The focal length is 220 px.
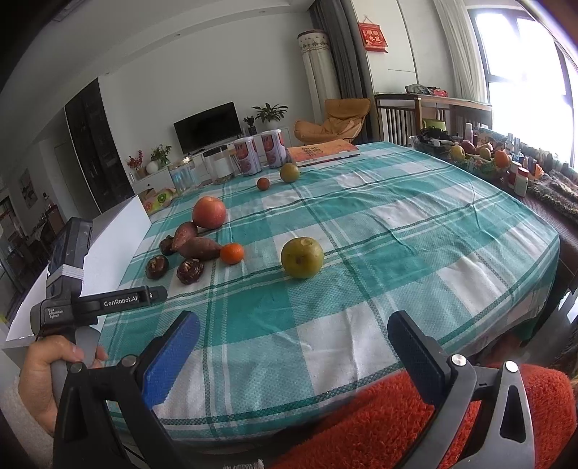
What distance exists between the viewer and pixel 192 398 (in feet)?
0.518

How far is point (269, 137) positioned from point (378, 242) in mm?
493

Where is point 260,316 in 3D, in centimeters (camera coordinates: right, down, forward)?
(-3.4, 7.3, 22.8)

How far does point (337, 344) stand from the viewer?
0.185 meters

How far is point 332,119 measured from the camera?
2116 mm

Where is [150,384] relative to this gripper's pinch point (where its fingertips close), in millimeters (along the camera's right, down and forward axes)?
(-52, 13, -73)

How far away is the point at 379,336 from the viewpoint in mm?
181

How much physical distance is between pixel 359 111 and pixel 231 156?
194.6 centimetres

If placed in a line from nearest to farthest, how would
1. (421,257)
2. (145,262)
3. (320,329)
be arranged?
(320,329)
(421,257)
(145,262)

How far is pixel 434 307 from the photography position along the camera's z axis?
0.186 m

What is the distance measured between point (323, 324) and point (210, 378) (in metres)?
0.123

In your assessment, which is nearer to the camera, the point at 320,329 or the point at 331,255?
the point at 320,329

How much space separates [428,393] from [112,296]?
0.763ft

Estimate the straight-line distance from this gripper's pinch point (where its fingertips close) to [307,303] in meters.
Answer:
0.105

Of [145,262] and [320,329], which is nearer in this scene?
[320,329]

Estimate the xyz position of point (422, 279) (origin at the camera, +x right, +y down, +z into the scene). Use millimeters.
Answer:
(146, 35, 218)

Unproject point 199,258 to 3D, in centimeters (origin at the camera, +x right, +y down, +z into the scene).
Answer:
(-14.2, 1.6, 32.2)

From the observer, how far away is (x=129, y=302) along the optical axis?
0.535 ft

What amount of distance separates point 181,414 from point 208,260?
231mm

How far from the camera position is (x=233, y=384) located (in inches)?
6.61

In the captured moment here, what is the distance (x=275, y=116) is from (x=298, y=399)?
3035 mm

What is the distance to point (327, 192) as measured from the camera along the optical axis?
44.1cm

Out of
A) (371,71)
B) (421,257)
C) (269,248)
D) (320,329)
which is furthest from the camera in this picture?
(371,71)

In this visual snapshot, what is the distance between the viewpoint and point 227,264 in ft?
1.034

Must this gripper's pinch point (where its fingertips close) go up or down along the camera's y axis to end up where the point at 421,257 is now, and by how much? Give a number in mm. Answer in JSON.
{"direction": "up", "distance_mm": 25}

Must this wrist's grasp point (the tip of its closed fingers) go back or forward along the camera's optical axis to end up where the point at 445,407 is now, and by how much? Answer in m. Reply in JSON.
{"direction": "back", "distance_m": 0.088}

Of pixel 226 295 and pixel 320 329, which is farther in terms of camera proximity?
pixel 226 295
